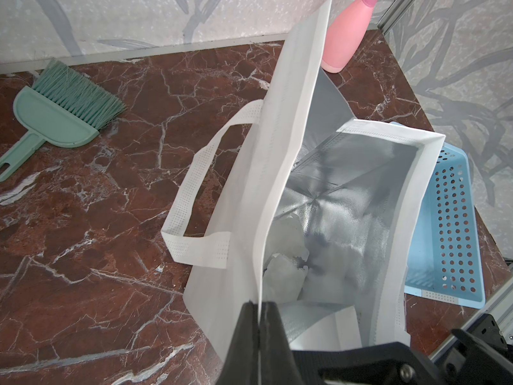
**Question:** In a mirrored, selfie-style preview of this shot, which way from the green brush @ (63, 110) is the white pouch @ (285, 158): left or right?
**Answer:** left

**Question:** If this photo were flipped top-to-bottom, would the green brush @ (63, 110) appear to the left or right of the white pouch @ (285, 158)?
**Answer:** left

